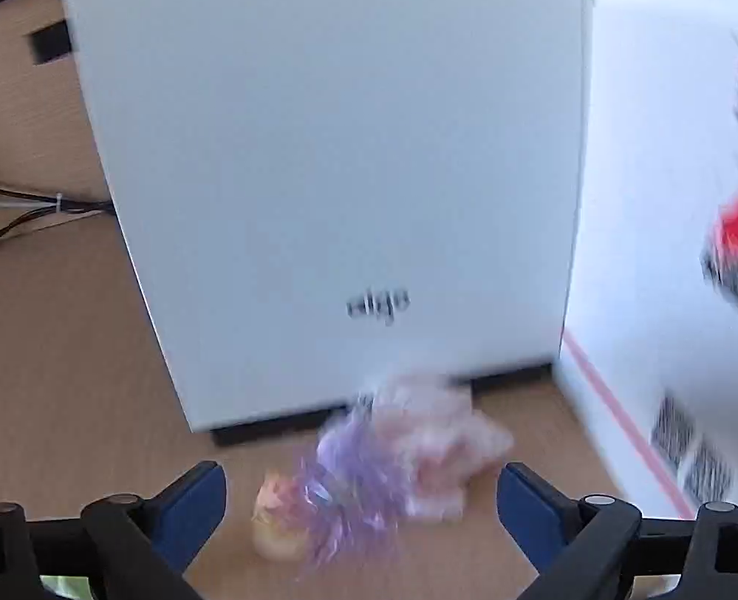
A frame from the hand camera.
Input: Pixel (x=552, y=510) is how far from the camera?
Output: approximately 3.9 in
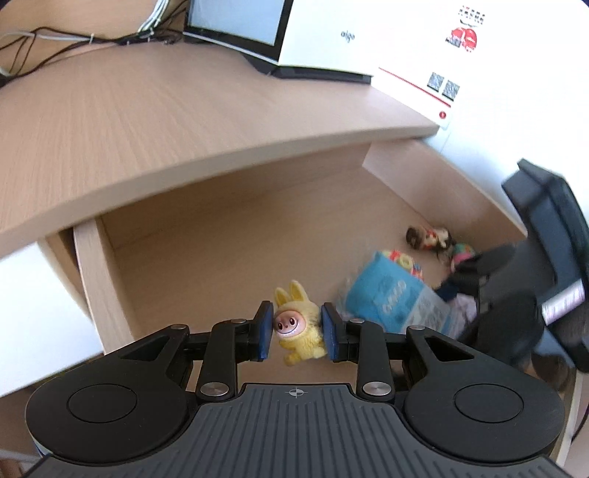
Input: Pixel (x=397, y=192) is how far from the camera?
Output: approximately 15.4 in
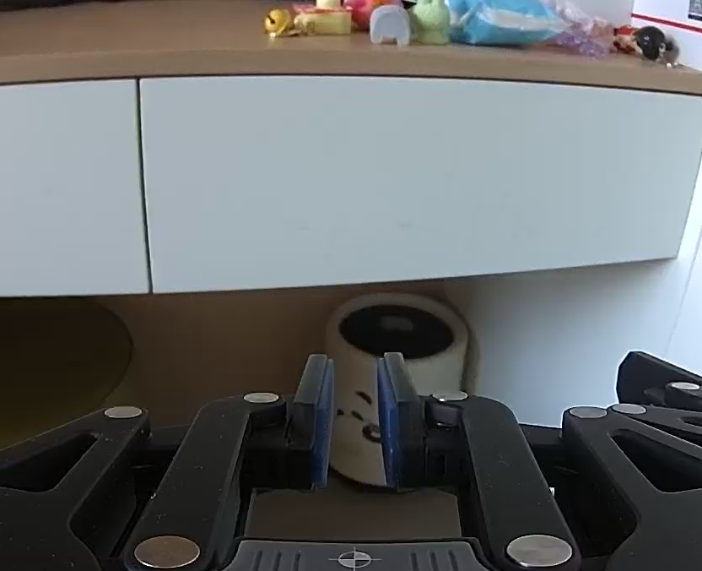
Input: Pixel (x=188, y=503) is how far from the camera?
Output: approximately 2.8 in
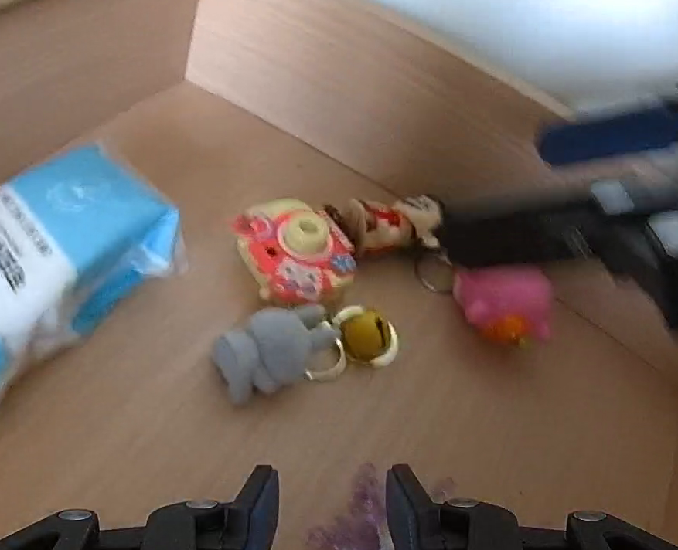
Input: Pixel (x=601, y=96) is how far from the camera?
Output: approximately 11.4 in
